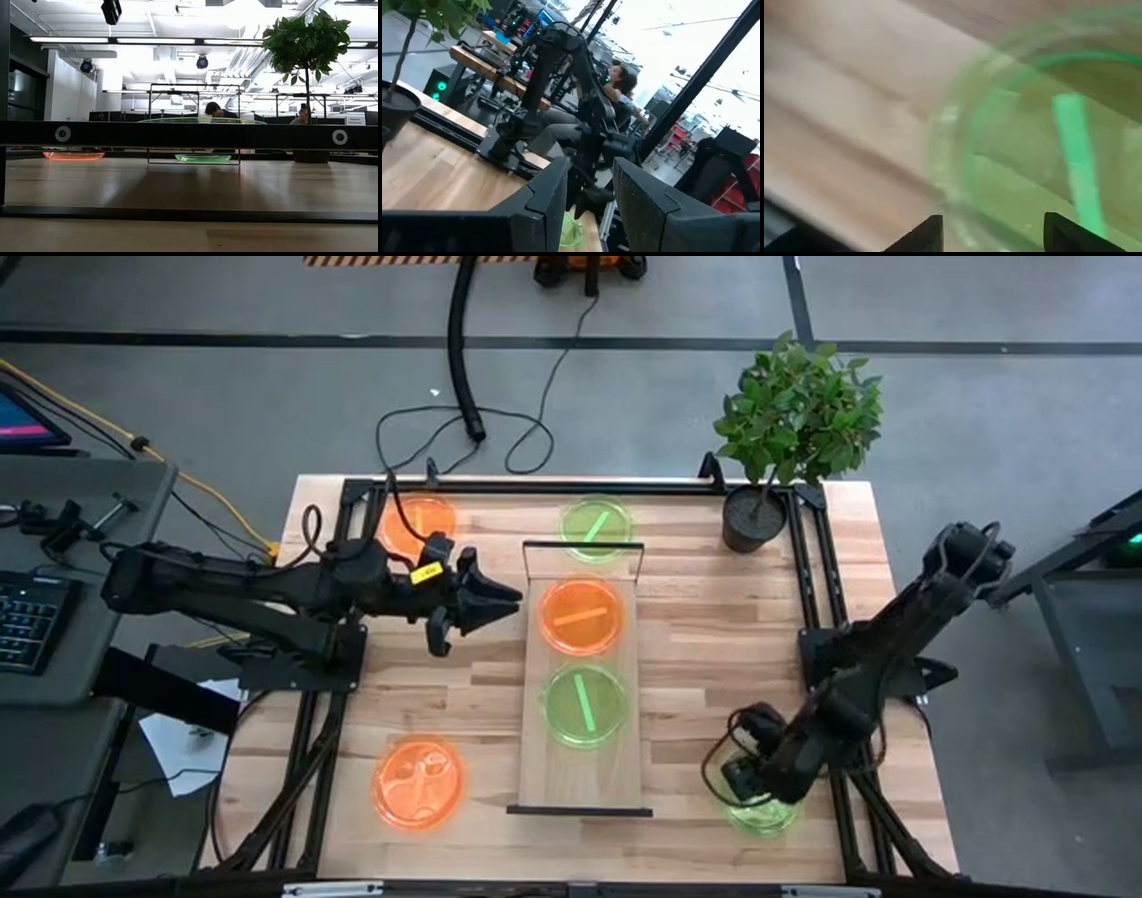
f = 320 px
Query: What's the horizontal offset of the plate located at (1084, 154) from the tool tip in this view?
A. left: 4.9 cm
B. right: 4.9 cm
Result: B.
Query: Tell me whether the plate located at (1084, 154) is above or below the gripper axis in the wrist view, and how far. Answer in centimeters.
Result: up: 1.0 cm
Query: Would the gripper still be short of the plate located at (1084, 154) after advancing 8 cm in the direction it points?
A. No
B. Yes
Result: A.
